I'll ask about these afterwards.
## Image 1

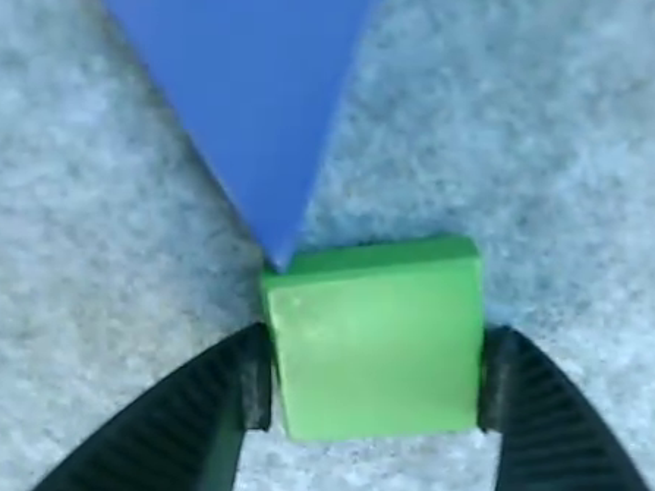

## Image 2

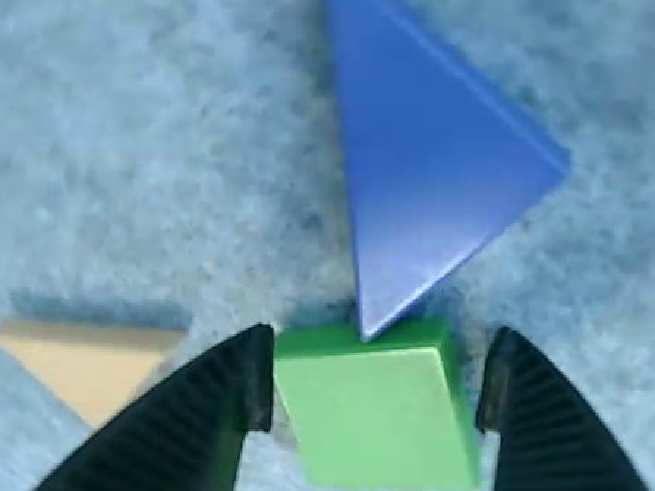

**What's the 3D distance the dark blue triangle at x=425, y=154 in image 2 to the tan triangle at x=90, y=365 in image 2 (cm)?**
I get 8.9 centimetres.

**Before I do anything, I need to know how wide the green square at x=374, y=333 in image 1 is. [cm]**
The green square at x=374, y=333 in image 1: about 3.3 centimetres.

